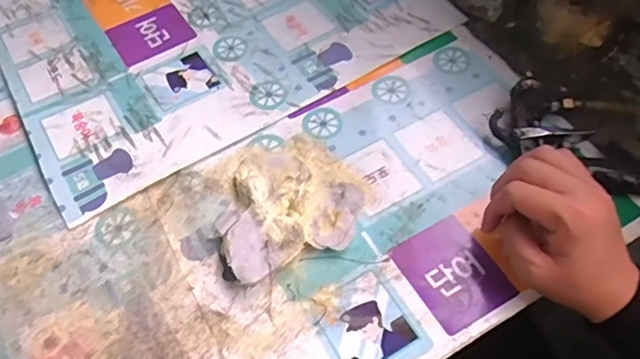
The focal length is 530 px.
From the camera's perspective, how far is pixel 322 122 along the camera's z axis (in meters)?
0.53

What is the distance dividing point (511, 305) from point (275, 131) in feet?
0.88

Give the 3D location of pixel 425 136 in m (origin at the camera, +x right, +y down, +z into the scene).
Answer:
(0.101, -0.042, 0.509)

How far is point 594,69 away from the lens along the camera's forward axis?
1.634ft

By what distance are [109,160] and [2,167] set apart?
0.10 meters

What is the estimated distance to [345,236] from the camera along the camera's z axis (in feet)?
1.47

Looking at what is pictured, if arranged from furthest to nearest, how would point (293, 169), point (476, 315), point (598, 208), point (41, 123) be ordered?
point (41, 123) > point (293, 169) > point (476, 315) > point (598, 208)

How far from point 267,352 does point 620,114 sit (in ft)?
1.26

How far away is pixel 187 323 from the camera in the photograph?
0.42 m

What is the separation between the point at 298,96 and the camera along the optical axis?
0.54m

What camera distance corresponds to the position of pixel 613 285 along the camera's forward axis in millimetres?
381

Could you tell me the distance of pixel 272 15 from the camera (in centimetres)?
60.6

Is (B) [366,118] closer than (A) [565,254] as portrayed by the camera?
No

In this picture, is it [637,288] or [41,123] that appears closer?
[637,288]

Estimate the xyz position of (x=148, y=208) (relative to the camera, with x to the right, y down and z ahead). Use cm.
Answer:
(-15.7, 2.6, 48.2)

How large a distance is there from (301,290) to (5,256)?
260 mm

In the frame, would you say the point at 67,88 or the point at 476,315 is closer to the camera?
the point at 476,315

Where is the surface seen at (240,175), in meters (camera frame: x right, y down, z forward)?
(-0.073, -0.004, 0.483)

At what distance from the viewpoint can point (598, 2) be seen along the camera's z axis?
0.45m

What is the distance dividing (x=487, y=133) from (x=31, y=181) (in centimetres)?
43.4

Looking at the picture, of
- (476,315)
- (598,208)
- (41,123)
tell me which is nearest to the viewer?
(598,208)

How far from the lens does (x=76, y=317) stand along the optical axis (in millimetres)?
428
